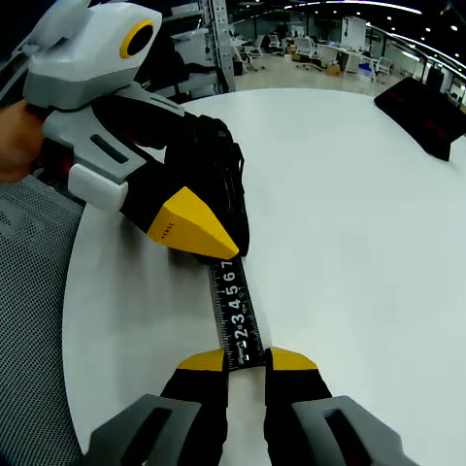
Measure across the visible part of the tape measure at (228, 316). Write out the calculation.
Physical size: about 2.3 cm
Opposite edges: (215, 320), (254, 310)
Size in pixels = sqrt((254 - 215)^2 + (320 - 310)^2) = 40 px
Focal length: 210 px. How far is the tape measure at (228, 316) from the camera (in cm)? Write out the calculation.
Depth = focal length * physical size / size in pixels = 210 * 2.3 / 40 = 12.1 cm
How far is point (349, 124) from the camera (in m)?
0.265
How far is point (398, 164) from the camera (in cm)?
21.0
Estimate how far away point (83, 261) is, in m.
0.174
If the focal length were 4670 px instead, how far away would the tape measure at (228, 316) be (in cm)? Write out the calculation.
Depth = focal length * physical size / size in pixels = 4670 * 2.3 / 40 = 268.5 cm
